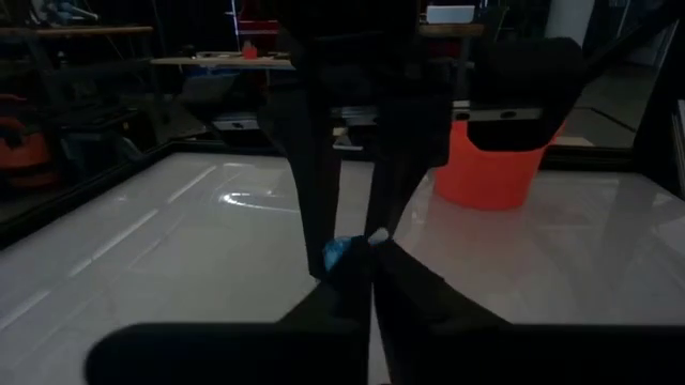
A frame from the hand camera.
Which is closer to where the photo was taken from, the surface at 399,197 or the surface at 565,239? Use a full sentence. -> Looking at the surface at 399,197 and the surface at 565,239, what sits nearer the lens is the surface at 399,197.
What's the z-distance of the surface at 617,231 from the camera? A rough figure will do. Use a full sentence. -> The surface at 617,231 appears at a camera distance of 0.37 meters.
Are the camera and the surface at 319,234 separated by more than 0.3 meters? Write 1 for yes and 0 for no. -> 0
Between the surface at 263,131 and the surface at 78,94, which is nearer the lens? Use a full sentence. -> Between the surface at 78,94 and the surface at 263,131, the one that comes first in depth is the surface at 263,131.
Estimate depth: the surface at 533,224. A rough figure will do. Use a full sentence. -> In this image, the depth of the surface at 533,224 is roughly 0.38 meters.
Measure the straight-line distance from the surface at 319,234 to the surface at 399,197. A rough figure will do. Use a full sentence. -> As the crow flies, the surface at 319,234 to the surface at 399,197 is 0.04 meters.
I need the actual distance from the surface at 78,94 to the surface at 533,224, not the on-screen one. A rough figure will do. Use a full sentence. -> The actual distance between the surface at 78,94 and the surface at 533,224 is close to 3.50 meters.
